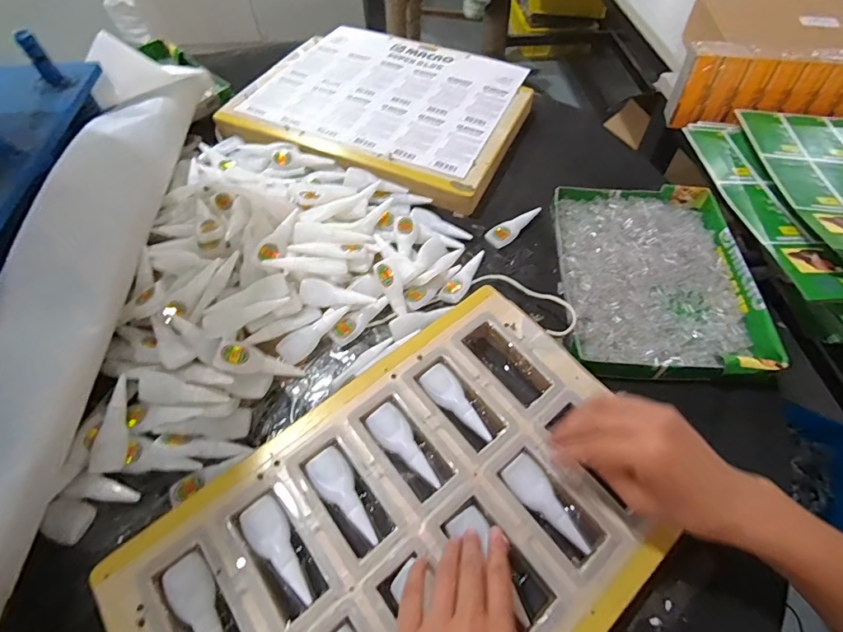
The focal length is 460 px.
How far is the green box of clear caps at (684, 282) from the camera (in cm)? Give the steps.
Endpoints: (557, 190), (788, 365)
True size ≈ 34.4 cm
Size in the image = √((788 − 557)² + (365 − 190)²) = 290 px
Depth = focal length × true size ÷ size in the image = 460 × 34.4 ÷ 290 = 54.6 cm
